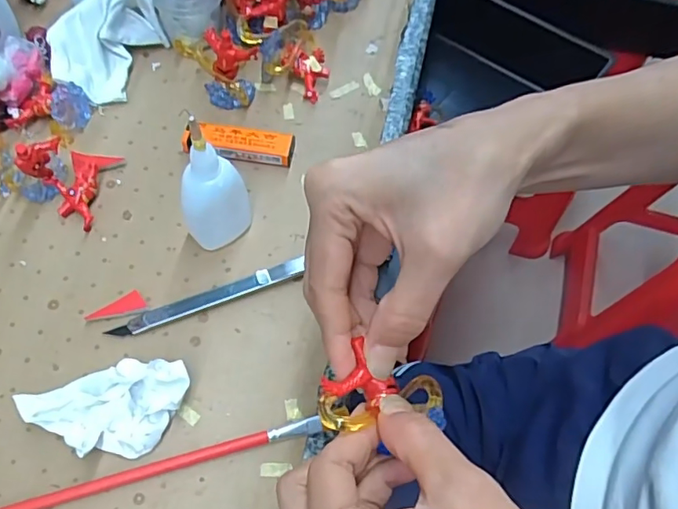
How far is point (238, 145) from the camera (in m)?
0.387
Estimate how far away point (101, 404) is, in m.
0.293
